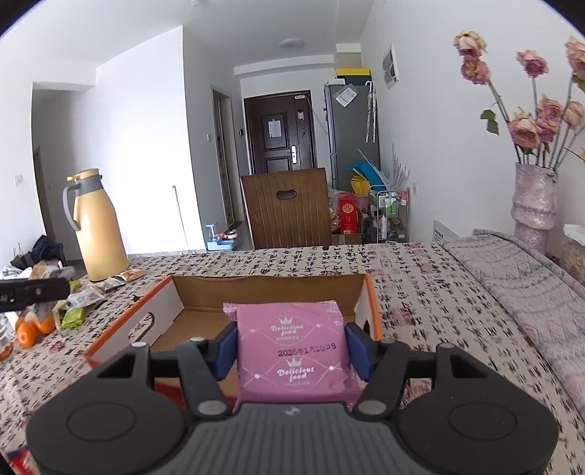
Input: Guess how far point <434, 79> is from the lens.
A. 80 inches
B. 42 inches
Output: B
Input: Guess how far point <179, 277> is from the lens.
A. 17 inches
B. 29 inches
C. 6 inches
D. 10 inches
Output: A
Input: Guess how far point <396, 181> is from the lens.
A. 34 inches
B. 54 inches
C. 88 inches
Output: C
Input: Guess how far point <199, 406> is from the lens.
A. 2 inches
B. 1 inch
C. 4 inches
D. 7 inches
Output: A
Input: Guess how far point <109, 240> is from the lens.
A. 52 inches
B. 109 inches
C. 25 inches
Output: C
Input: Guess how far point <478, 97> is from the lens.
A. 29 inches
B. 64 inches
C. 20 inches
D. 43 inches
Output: A
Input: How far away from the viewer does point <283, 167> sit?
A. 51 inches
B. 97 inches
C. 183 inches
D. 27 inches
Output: C
